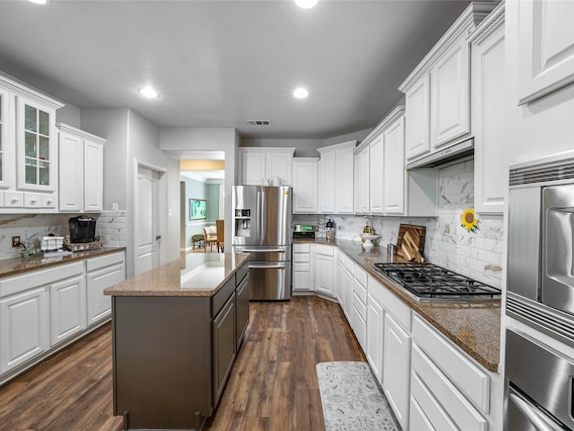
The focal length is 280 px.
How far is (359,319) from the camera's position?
2610 mm

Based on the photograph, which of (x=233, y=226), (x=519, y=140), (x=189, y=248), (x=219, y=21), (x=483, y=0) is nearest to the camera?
(x=519, y=140)

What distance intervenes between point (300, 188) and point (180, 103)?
216cm

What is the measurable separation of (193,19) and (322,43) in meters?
0.96

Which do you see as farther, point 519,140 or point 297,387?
point 297,387

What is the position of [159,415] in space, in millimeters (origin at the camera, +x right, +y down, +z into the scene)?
(-758, 1194, 1690)

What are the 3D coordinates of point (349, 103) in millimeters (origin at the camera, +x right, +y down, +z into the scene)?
(768, -1369, 3381)

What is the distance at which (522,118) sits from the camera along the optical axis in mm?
753

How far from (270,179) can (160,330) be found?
129 inches

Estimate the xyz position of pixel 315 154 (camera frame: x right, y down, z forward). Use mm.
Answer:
(520, -1102, 5052)

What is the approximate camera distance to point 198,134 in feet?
14.5

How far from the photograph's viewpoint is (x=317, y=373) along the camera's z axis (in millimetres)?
2296

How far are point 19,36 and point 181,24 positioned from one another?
130 cm

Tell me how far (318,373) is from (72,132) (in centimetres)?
354

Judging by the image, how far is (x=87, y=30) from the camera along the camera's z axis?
212 centimetres

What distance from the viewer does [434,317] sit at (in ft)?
3.97

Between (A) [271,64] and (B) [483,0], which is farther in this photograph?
(A) [271,64]

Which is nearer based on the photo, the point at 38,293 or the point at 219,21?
the point at 219,21

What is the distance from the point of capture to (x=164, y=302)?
5.50 feet

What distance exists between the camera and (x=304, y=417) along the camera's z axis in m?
1.83

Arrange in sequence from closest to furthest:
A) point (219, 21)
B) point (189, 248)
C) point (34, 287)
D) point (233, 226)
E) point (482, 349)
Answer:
1. point (482, 349)
2. point (219, 21)
3. point (34, 287)
4. point (233, 226)
5. point (189, 248)

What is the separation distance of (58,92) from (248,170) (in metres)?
2.49

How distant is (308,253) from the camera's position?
172 inches
